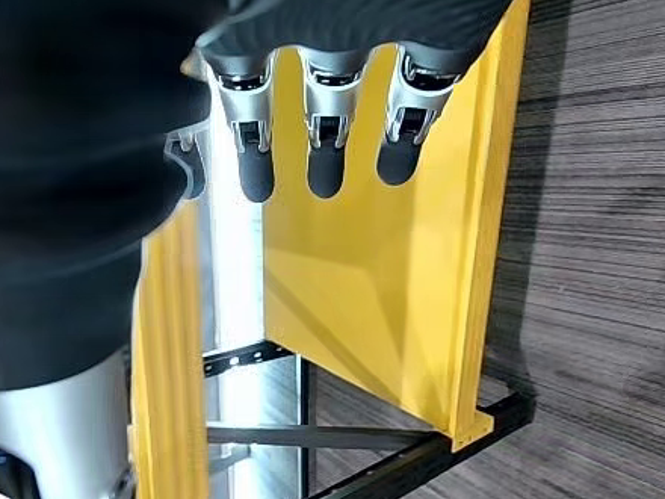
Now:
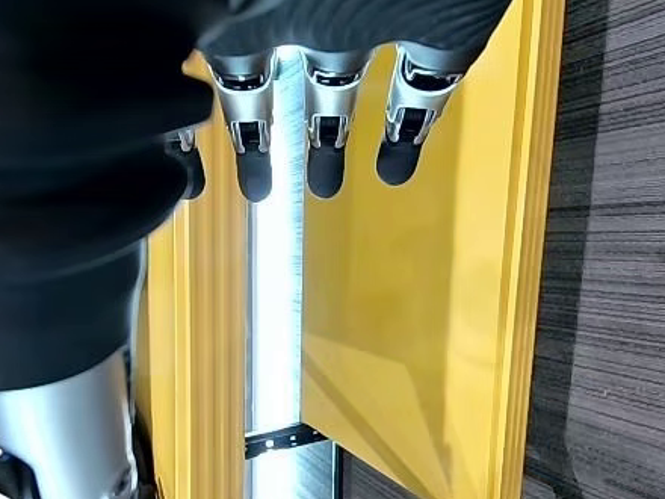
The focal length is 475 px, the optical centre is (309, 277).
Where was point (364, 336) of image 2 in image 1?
[326, 246]
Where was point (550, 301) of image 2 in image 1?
[513, 201]
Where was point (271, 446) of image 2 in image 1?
[235, 363]
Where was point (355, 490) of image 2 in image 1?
[320, 401]
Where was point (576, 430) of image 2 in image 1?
[531, 327]
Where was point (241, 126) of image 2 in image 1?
on the gripper
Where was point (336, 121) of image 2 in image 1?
on the gripper
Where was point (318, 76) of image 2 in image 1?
on the gripper
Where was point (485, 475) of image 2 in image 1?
[445, 370]
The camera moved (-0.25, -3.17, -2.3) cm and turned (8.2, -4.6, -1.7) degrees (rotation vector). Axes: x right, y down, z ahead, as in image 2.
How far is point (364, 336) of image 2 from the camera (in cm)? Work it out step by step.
Match in image 1: (326, 246)
Lens distortion: small
With the camera's turn undone = (326, 246) rotated by (-8.2, 4.6, 1.7) degrees = (364, 315)
Parallax in y = 315 − 336 = -21 px
Pixels from centre = 315 − 277 = 38 px
Depth = (focal length × move down − pixels from centre × move ahead) / parallax = (475 × (-3.17) − 38 × (-2.3)) / (-21) = (-1505.75 − (-87.4)) / (-21) = -1418.35 / (-21) = 67.5 cm
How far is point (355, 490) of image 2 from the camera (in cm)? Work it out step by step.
Match in image 1: (320, 401)
Lens distortion: small
With the camera's turn undone = (320, 401) rotated by (-8.2, 4.6, 1.7) degrees = (355, 479)
Parallax in y = 479 − 490 = -11 px
Pixels from centre = 479 − 277 = 202 px
Depth = (focal length × move down − pixels from centre × move ahead) / parallax = (475 × (-3.17) − 202 × (-2.3)) / (-11) = (-1505.75 − (-464.6)) / (-11) = -1041.15 / (-11) = 94.7 cm
